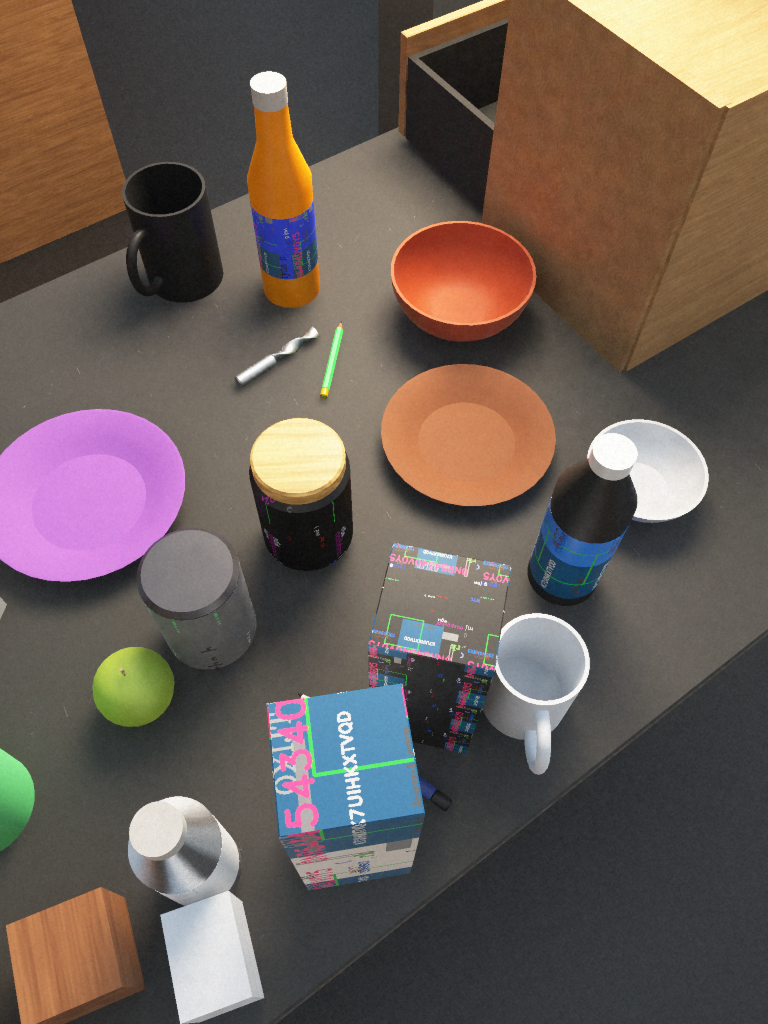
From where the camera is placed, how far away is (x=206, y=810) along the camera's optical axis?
0.524m

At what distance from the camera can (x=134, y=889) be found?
60.0 centimetres

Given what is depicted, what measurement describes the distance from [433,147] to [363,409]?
1.183ft

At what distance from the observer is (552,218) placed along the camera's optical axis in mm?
814

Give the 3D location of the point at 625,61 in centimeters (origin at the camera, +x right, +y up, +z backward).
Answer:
(18.5, 34.6, -64.7)

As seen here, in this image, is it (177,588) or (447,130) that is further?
(447,130)

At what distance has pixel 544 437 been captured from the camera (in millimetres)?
784

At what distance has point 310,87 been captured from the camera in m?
2.491

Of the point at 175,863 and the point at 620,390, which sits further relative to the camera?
the point at 620,390

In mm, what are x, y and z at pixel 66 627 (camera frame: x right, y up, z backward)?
(-264, -96, -701)

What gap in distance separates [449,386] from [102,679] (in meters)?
0.415

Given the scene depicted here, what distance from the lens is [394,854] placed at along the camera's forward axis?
1.703 ft

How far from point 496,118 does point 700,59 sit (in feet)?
0.749

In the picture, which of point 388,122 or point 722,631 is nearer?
point 722,631

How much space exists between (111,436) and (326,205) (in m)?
0.383

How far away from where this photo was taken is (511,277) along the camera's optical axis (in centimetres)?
87.4

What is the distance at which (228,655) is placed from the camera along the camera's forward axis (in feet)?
2.187
